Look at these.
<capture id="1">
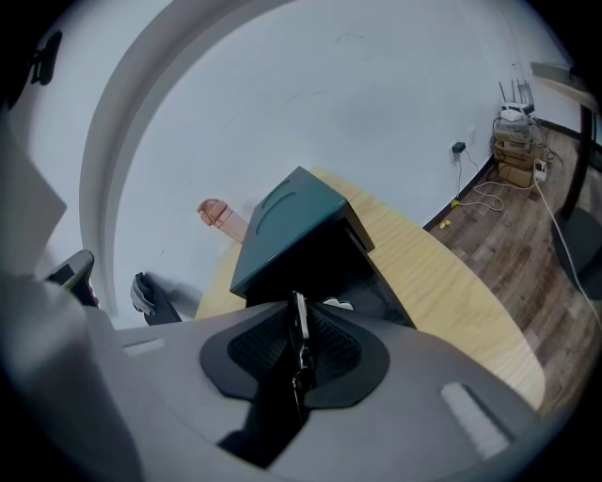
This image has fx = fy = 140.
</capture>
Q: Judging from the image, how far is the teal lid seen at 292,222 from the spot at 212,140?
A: Roughly 48.9 cm
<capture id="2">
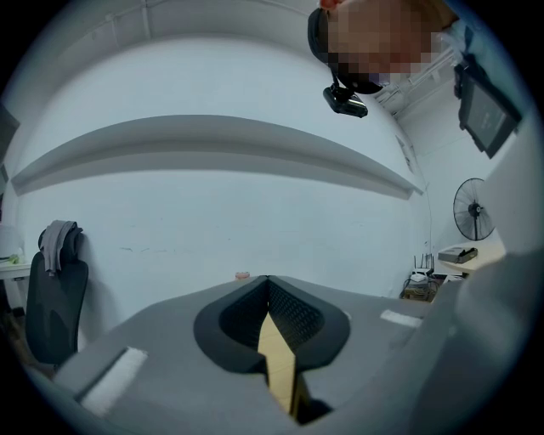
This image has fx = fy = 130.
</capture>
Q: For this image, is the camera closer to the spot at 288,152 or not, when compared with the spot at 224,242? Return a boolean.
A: False
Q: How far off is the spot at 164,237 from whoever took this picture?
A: Roughly 41.7 cm
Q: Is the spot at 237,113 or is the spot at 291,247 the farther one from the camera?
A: The spot at 291,247
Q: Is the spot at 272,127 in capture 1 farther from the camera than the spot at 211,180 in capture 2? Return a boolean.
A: False
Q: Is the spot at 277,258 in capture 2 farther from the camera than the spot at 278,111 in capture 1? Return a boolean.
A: True
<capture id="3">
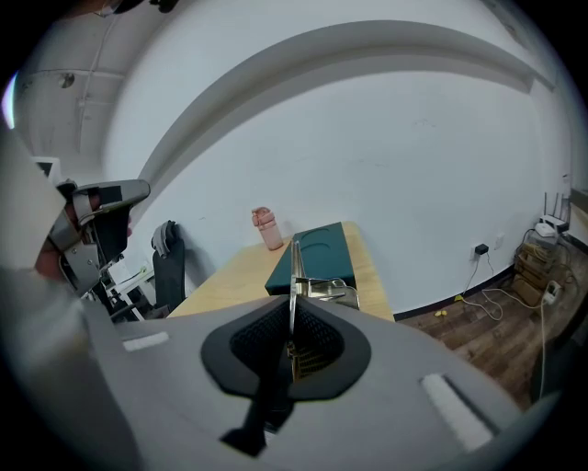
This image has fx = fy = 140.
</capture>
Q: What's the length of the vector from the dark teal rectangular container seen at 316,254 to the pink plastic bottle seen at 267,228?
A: Roughly 30.8 cm
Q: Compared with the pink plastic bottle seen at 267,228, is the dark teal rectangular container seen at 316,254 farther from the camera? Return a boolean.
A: False
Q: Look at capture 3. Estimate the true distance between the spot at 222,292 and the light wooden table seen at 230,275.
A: Roughly 10.0 cm
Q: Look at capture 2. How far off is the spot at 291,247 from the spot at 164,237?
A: Roughly 54.9 cm
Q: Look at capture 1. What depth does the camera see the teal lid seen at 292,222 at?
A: Roughly 13.9 cm
